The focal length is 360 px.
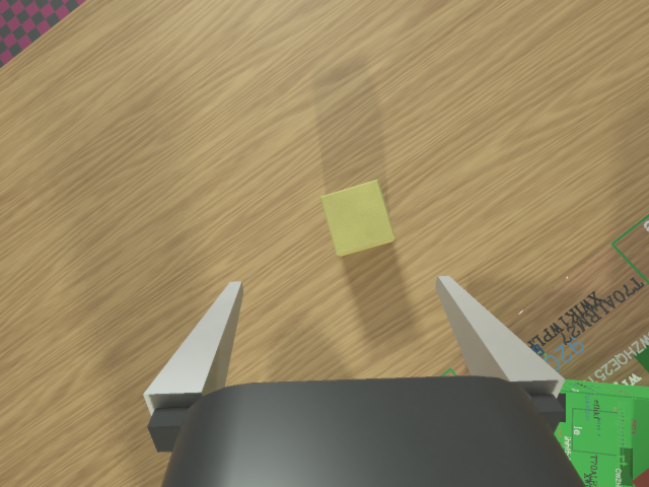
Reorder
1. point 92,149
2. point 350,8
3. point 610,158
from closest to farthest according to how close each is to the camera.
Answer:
point 610,158, point 350,8, point 92,149

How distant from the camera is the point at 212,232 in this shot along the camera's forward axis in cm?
29.6

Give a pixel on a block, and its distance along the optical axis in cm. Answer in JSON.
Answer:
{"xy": [357, 218], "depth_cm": 24.1}

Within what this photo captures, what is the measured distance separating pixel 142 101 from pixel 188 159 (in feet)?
0.22

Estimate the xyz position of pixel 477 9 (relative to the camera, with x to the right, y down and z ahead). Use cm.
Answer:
(11.8, -18.0, 28.1)

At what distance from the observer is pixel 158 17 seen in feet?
1.03

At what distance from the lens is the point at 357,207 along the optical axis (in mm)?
241

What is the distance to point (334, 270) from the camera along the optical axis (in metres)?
0.28

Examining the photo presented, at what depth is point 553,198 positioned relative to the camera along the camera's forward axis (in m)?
0.26

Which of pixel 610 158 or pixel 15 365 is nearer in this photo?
pixel 610 158

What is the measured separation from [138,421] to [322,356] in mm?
160

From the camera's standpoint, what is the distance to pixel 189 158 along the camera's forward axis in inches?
11.92

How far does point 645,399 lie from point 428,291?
142 mm

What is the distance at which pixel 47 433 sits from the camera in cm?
30.3

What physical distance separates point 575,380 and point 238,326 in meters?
0.25

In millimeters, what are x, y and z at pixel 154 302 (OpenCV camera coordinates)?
(-139, 49, 298)

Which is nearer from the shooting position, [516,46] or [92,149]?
[516,46]

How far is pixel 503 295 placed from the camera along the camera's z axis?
26.4 cm
